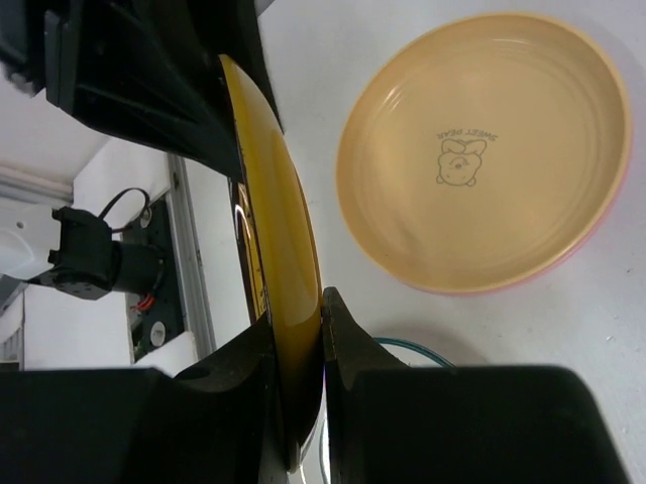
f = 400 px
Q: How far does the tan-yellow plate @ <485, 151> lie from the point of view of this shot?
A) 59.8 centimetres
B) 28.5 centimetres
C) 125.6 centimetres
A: B
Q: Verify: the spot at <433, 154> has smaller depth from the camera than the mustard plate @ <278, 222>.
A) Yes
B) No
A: B
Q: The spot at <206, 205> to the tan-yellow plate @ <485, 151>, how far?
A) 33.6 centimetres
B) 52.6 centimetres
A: A
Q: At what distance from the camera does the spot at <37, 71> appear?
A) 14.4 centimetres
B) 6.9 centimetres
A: A
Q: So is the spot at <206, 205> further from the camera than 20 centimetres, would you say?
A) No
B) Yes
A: B
